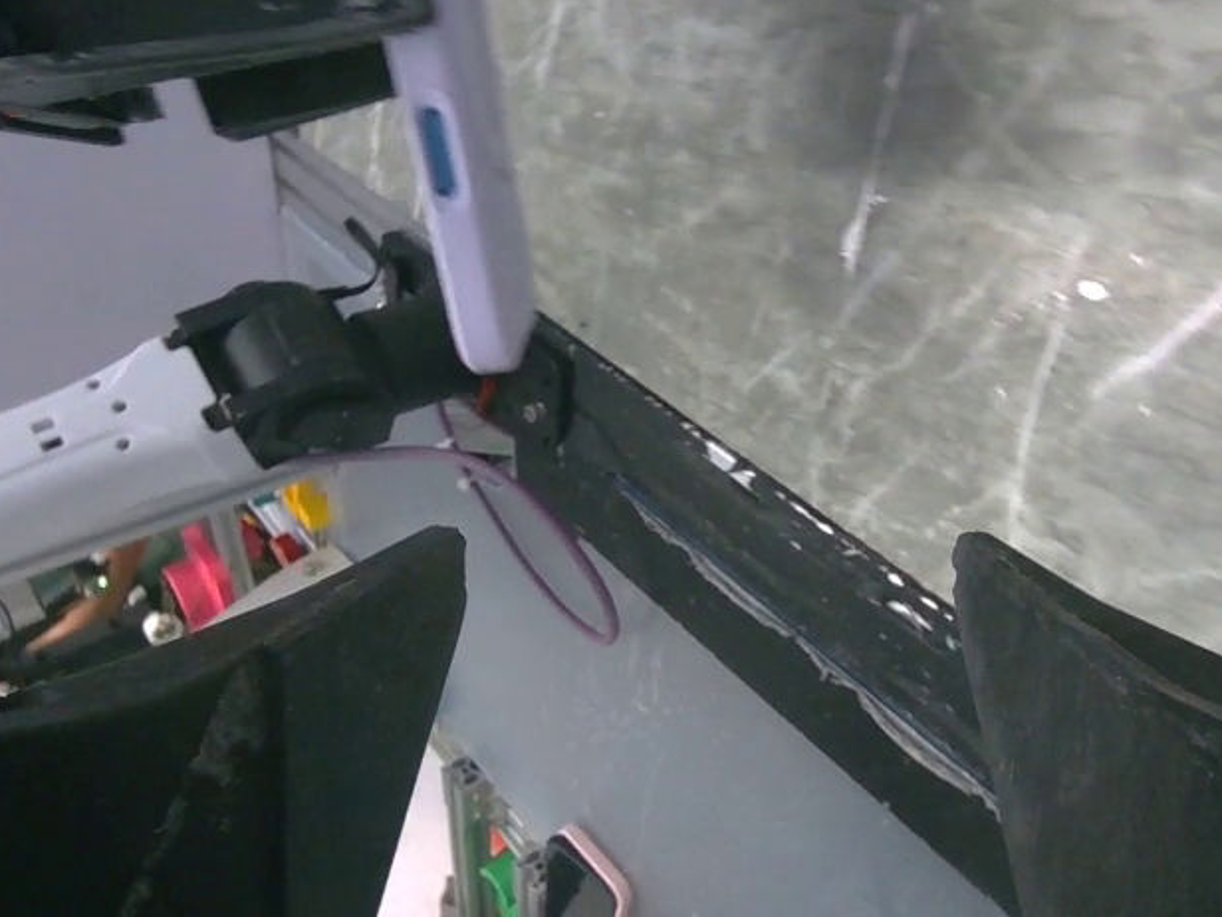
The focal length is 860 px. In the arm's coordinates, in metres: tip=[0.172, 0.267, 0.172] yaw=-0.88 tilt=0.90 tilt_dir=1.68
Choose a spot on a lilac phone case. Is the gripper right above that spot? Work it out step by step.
Lilac phone case: at (441, 58)
Going straight down, the gripper lands at: (1120, 343)
Error right in the image ≈ -0.085 m
Error up in the image ≈ 0.077 m
Image right, in the arm's axes = (cos(yaw), sin(yaw)) = (cos(-0.88), sin(-0.88)) = (0.637, -0.771)
Image up, in the arm's axes = (-sin(yaw), cos(yaw)) = (0.771, 0.637)
Move = error right * image right + error up * image up = -0.085 * (0.637, -0.771) + 0.077 * (0.771, 0.637) = (0.005, 0.115) m
New position = tip + move = (0.172, 0.267) + (0.005, 0.115) = (0.177, 0.382) m
Length of the move = sqrt(0.005^2 + 0.115^2) = 0.115 m
Lined up (within 0.02 m)? 0.115 >= 0.02, so no
